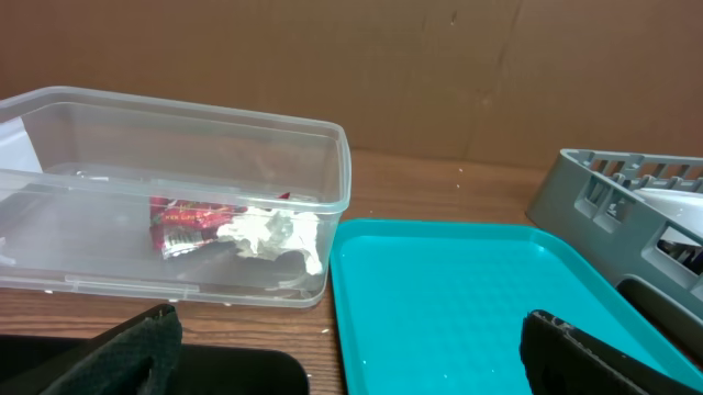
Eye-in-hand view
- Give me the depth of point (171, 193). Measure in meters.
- 0.242 m
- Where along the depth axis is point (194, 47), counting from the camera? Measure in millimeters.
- 515 mm
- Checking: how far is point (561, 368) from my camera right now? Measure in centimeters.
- 7.9 cm
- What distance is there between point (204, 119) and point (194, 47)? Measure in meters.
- 0.195 m
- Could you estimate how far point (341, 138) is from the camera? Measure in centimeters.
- 37.0 cm
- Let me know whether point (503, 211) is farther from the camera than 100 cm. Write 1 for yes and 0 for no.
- 0
